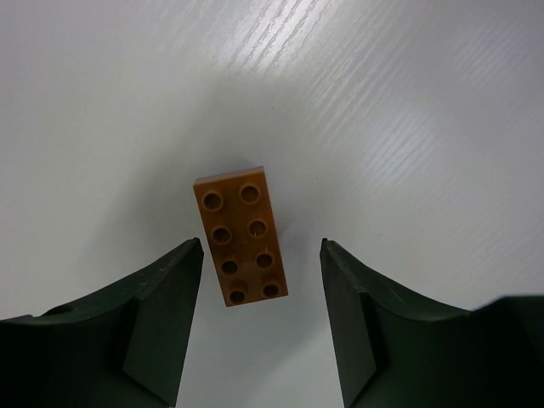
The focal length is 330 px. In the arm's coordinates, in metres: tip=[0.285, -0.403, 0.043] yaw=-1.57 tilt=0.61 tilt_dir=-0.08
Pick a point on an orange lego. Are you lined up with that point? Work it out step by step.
Orange lego: pixel (241, 234)
Where the gripper would land if lowered straight down: (260, 245)
Error right in the picture ≈ -0.008 m
Error up in the picture ≈ 0.006 m
Picture right, in the arm's axes = (cos(yaw), sin(yaw)) = (cos(-1.57), sin(-1.57)) = (0.001, -1.000)
Picture up, in the arm's axes = (-sin(yaw), cos(yaw)) = (1.000, 0.001)
Move = error right × picture right + error up × picture up = -0.008 × (0.001, -1.000) + 0.006 × (1.000, 0.001) = (0.006, 0.008) m
New position = tip + move = (0.285, -0.403) + (0.006, 0.008) = (0.291, -0.395) m
Distance to move = √(0.006² + 0.008²) = 0.010 m
Lined up (within 0.02 m)? 0.010 < 0.02, so yes
